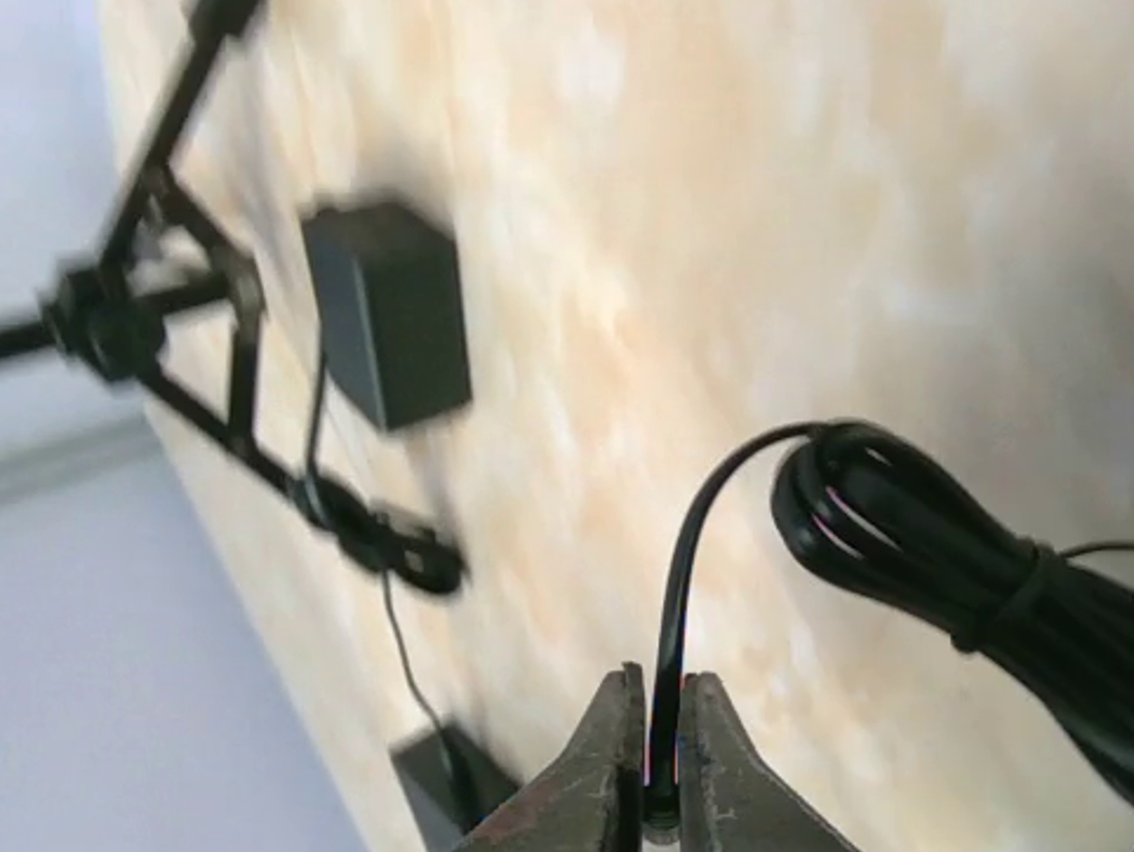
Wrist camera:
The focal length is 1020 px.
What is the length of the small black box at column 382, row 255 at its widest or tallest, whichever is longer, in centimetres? 5.3 cm.
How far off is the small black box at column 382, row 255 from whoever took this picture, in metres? 0.230 m.
